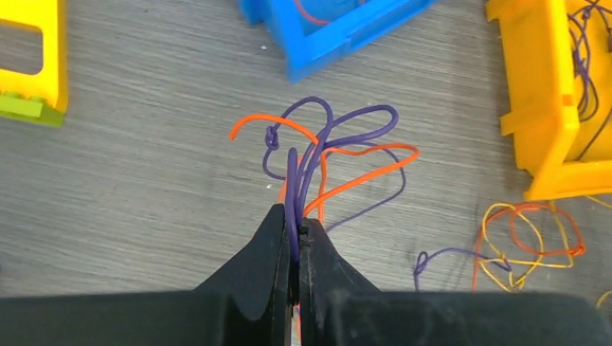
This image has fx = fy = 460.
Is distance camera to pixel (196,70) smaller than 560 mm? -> Yes.
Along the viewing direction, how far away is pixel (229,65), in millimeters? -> Approximately 331 mm.
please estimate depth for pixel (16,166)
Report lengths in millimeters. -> Approximately 311 mm.
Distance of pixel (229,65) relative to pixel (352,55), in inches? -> Approximately 3.6 in.
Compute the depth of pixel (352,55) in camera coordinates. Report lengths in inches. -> Approximately 13.3 in.
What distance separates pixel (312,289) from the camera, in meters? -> Approximately 0.082 m.
